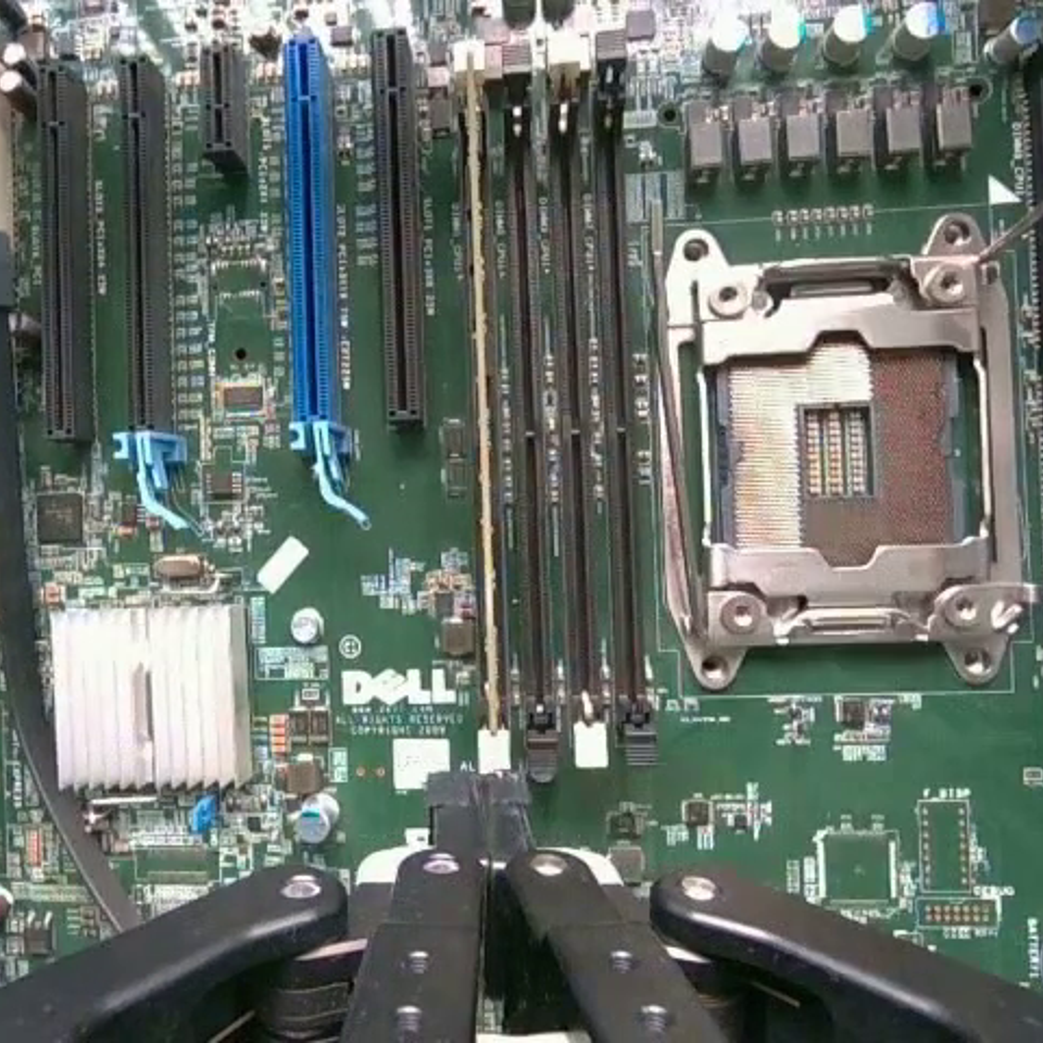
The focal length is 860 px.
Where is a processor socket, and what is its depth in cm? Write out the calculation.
Pixel: (839, 444)
Edges: (837, 259), (852, 641)
Apparent size = √((852 - 837)² + (641 - 259)²) = 382 px
Physical size ≈ 8.3 cm
Distance = focal length × physical size / apparent size = 860 × 8.3 / 382 = 18.7 cm
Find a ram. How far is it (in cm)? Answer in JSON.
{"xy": [481, 392], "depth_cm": 19.3}
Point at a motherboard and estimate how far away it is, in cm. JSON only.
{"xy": [770, 759], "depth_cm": 19.0}
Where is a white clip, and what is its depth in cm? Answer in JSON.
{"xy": [489, 746], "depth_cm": 18.3}
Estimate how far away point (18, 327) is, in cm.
19.9
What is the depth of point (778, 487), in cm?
18.8
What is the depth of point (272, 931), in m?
0.091
